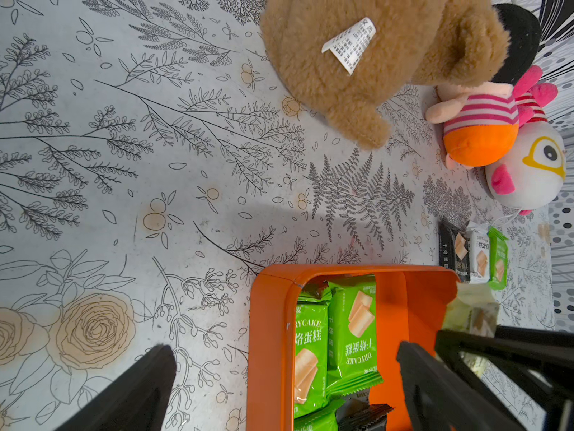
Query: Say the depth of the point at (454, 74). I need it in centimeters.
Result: Approx. 23.4 centimeters
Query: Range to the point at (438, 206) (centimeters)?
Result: Approx. 32.9 centimeters
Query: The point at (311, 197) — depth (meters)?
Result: Approx. 0.223 meters
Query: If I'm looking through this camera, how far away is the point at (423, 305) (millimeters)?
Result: Approx. 254 millimeters
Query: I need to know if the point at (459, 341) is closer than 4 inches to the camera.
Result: No
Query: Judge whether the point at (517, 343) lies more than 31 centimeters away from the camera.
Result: No
